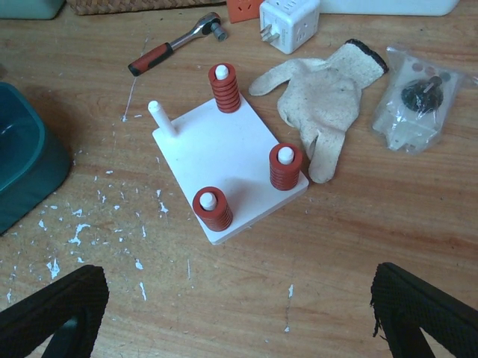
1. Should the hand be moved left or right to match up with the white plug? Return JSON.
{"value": "right"}
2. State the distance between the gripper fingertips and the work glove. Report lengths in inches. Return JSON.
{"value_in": 10.8}
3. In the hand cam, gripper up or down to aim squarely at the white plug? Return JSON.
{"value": "up"}
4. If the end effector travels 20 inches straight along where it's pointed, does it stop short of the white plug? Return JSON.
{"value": false}
